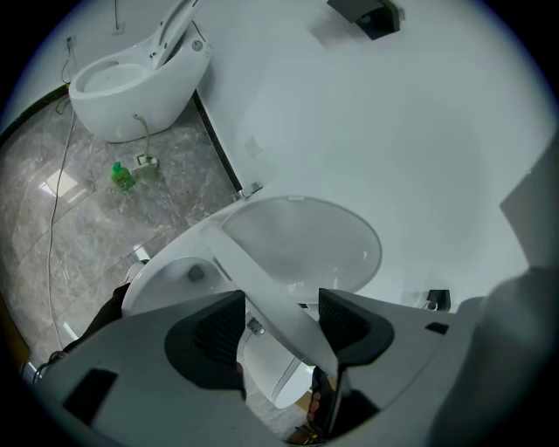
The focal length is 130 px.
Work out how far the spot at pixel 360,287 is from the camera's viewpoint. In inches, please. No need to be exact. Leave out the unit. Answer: 11
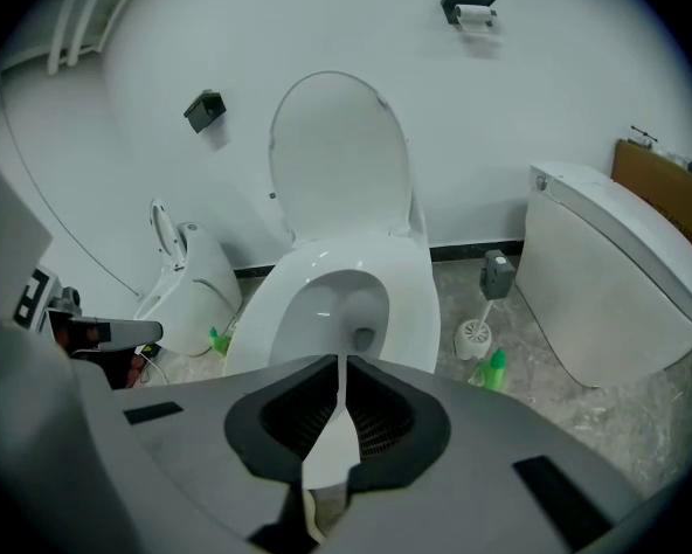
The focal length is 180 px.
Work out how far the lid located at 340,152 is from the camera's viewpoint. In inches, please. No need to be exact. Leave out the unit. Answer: 14
